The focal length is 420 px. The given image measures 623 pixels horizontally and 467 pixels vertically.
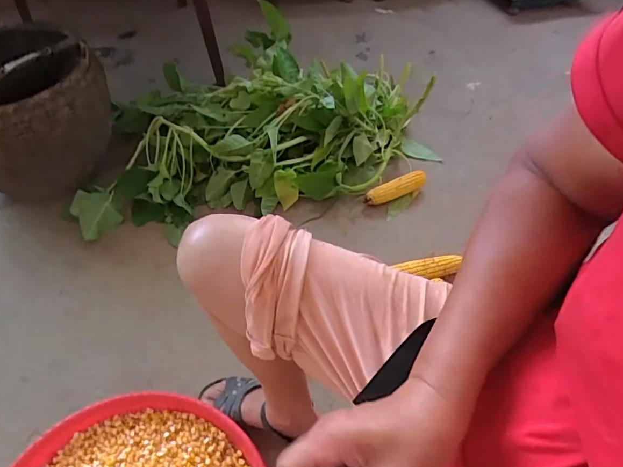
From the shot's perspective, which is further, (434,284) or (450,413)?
(434,284)

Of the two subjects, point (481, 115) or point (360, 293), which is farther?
point (481, 115)

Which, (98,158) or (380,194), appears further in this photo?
(380,194)

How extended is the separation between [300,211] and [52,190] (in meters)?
0.596

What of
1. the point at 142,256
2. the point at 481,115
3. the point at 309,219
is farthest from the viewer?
the point at 481,115

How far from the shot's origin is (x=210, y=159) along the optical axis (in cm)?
104.8

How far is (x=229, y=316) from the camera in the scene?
18.61 inches

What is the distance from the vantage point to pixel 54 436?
2.239 ft

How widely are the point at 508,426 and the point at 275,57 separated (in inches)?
43.14

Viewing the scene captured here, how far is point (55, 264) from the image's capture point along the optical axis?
90.6cm

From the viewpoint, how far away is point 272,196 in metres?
1.054

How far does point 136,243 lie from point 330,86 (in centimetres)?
70.3

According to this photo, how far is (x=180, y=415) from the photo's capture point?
74.1cm

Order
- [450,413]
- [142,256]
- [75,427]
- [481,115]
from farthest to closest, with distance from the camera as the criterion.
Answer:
[481,115], [142,256], [75,427], [450,413]

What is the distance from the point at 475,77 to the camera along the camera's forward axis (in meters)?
1.566

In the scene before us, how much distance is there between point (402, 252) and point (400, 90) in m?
0.551

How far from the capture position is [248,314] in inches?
16.92

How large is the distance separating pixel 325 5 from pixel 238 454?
174.9 centimetres

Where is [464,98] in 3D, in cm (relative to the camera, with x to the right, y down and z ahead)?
(52.2, -46.2, 147.5)

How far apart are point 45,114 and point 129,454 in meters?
0.679

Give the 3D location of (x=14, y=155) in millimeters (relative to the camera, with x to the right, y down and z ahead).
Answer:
(-621, -163, 838)

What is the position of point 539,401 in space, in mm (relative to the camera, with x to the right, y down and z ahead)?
(155, 115, 289)

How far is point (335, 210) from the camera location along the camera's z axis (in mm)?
1085
